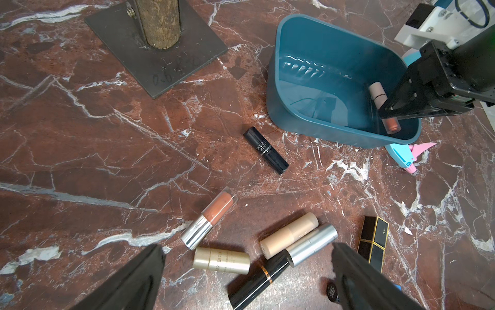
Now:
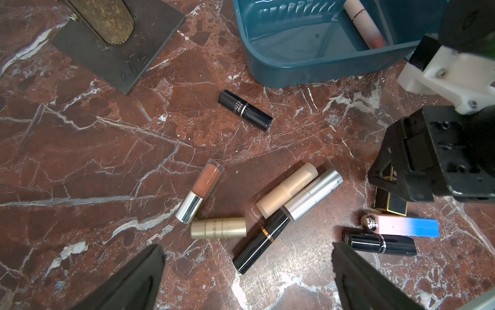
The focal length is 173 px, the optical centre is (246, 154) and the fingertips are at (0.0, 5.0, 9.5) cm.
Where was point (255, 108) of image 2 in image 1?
[275, 151]
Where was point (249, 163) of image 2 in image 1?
[258, 200]
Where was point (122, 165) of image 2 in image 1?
[129, 169]
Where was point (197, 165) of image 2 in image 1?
[209, 189]
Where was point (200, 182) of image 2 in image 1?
[214, 208]
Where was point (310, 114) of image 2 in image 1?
[316, 169]
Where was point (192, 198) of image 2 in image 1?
[202, 222]
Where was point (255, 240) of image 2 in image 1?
[254, 279]
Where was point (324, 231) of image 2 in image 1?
[313, 280]
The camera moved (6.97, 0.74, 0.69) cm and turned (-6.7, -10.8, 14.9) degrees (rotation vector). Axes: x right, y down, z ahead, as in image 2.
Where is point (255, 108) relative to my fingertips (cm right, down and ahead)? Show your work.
Match in image 1: (275, 151)
Lens distortion: small
Without the rotation = (275, 151) rotated by (6.7, 10.8, -14.9) degrees = (306, 118)
Shift in x = 306 − 255 = 51 px
Pixels from centre = 306 − 246 = 60 px
Depth = (focal length × move right − pixels from centre × move ahead) ÷ shift = (173 × 6.97 − 60 × 0.69) ÷ 51 = (1205.81 − 41.4) ÷ 51 = 1164.41 ÷ 51 = 22.8 cm
Right of the camera ≈ 1.2 cm
Down from the camera ≈ -5.7 cm
From the fingertips = (right, down, depth) − fingertips = (1.2, -5.7, 22.8) − (0.0, 5.0, 9.5) = (1.2, -10.7, 13.3) cm
Between the fingers? no
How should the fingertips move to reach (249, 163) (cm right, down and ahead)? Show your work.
Match in image 1: (258, 200)
Lens distortion: small
Without the rotation = (258, 200) rotated by (6.7, 10.8, -14.9) degrees = (300, 171)
Shift in x = 300 − 249 = 51 px
Pixels from centre = 300 − 246 = 54 px
Depth = (focal length × move right − pixels from centre × move ahead) ÷ shift = (173 × 6.97 − 54 × 0.69) ÷ 51 = (1205.81 − 37.26) ÷ 51 = 1168.55 ÷ 51 = 22.9 cm
Right of the camera = (x − centre x) × depth ÷ focal length = (249 − 246) × 22.9 ÷ 173 = 0.4 cm
Down from the camera = (y − centre y) × depth ÷ focal length = (163 − 154) × 22.9 ÷ 173 = 1.2 cm
From the fingertips = (right, down, depth) − fingertips = (0.4, 1.2, 22.9) − (0.0, 5.0, 9.5) = (0.4, -3.8, 13.4) cm
Between the fingers? no
